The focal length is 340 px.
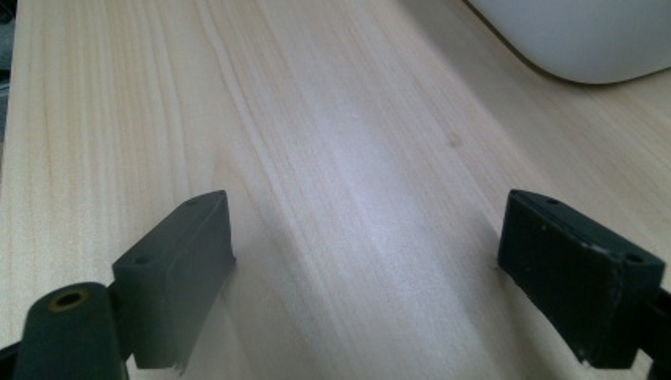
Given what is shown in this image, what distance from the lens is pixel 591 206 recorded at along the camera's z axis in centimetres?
10.9

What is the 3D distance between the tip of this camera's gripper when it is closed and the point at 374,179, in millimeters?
13

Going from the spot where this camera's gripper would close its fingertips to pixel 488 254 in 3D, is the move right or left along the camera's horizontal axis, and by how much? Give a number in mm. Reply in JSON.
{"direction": "right", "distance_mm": 37}

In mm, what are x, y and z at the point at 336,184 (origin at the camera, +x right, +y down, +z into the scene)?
(1, -2, 115)

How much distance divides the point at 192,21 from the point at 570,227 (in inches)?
6.65

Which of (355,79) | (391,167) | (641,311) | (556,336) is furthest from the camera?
(355,79)

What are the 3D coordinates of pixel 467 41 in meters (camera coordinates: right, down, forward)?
(0.058, -0.065, 0.148)

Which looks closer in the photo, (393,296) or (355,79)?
(393,296)

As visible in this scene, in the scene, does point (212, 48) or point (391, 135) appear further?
point (212, 48)

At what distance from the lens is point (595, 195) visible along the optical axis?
111 millimetres

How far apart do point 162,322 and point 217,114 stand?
8.7 cm

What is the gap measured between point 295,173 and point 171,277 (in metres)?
0.061

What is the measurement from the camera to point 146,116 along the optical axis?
5.17 inches

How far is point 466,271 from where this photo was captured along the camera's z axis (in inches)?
3.93

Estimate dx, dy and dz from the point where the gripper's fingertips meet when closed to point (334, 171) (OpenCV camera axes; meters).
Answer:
(-0.009, -0.015, 0.005)

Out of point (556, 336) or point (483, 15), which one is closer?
point (556, 336)

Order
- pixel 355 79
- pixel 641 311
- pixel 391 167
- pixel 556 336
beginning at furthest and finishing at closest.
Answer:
1. pixel 355 79
2. pixel 391 167
3. pixel 556 336
4. pixel 641 311

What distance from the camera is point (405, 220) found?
0.355 feet

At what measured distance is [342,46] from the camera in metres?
0.148

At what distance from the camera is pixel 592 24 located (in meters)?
0.113

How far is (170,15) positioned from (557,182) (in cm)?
17.8

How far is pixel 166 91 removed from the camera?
13.7 cm

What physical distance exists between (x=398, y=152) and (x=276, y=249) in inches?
2.09

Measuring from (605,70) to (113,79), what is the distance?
0.190m

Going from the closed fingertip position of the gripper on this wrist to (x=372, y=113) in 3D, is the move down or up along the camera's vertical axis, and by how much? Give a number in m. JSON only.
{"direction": "up", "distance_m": 0.038}

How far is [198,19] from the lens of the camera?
6.26 inches

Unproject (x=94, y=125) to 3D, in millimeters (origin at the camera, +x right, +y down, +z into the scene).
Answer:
(-91, -25, 129)
